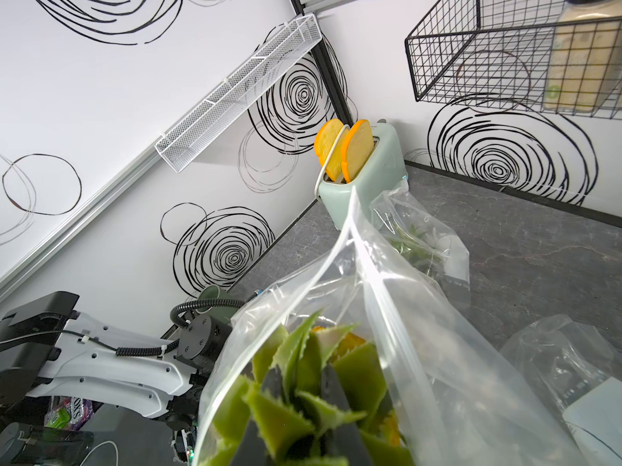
Could you estimate how far the crown leaves @ x=296, y=387 is from the camera (cm)? -> 7.8 centimetres
Measure the crown leaves @ x=296, y=387 to pixel x=302, y=157, straight line. [cm] -> 79.6 centimetres
Let me know the depth of pixel x=354, y=35. [cm] -> 61.7 centimetres
